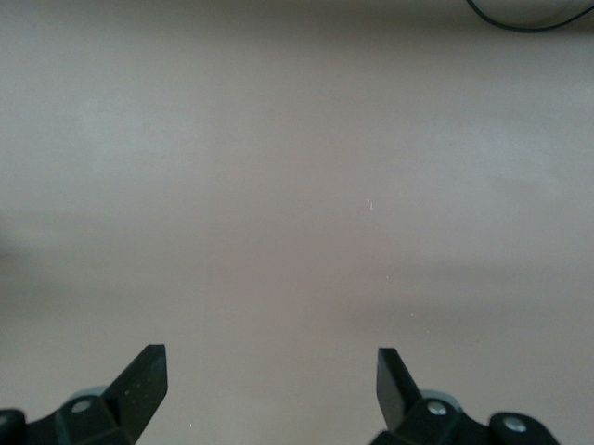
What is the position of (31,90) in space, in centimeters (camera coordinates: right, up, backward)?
(-41.6, 20.8, -55.2)

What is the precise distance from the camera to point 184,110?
0.562 meters

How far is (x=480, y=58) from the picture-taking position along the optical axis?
1.859ft

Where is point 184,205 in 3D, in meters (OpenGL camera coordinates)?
(-0.186, 0.030, -0.579)

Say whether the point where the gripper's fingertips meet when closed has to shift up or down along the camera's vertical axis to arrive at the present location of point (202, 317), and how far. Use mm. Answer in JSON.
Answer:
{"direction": "down", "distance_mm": 97}

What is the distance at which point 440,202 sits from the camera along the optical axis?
590 millimetres

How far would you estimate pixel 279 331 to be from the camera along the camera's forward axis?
0.607 m

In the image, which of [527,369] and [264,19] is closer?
[264,19]

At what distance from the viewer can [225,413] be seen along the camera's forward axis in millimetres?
621

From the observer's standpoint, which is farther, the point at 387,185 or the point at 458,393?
the point at 458,393

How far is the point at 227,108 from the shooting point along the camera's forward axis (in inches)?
22.19

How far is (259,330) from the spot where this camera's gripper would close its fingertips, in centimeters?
46.2

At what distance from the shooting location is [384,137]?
576 mm

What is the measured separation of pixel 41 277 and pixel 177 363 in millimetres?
266

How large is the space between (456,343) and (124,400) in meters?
0.619

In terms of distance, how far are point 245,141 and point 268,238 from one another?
0.526 ft

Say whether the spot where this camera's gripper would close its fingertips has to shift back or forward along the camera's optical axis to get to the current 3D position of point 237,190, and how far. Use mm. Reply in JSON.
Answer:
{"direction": "forward", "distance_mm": 414}

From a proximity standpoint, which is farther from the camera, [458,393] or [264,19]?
[458,393]

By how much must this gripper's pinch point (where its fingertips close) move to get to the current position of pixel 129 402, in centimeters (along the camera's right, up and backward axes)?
(-4.5, 0.1, 4.7)

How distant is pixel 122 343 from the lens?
60.2 cm

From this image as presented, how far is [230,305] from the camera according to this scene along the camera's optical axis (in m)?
0.600

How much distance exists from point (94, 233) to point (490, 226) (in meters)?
0.653

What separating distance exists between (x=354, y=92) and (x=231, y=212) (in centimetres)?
27.4

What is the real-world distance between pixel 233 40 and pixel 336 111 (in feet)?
0.635

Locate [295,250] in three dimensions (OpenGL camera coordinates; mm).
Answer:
(-6, -44, -592)
